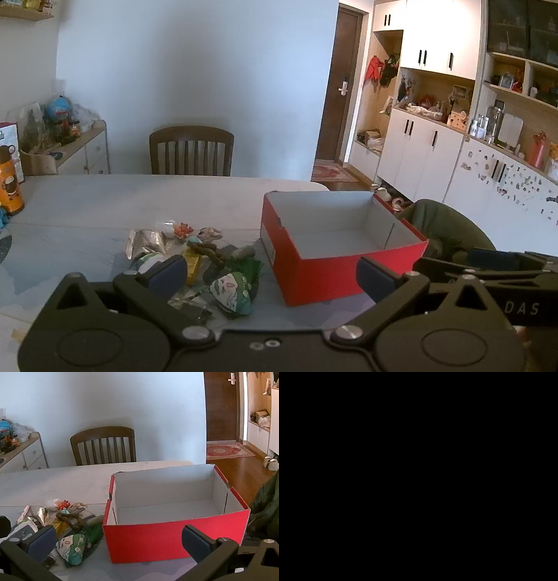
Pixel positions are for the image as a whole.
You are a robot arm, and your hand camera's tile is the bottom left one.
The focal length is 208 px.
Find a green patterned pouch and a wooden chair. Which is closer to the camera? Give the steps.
Green patterned pouch: pixel (74, 549), depth ≈ 40.4 cm
Wooden chair: pixel (103, 446), depth ≈ 145.5 cm
Depths: 40.4 < 145.5
Closer to the camera: green patterned pouch
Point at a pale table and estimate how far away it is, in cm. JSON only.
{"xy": [33, 484], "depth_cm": 82.3}
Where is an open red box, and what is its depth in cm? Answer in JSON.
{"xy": [173, 537], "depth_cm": 36.4}
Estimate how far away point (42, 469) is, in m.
0.942
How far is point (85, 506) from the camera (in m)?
0.586
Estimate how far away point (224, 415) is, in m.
2.849
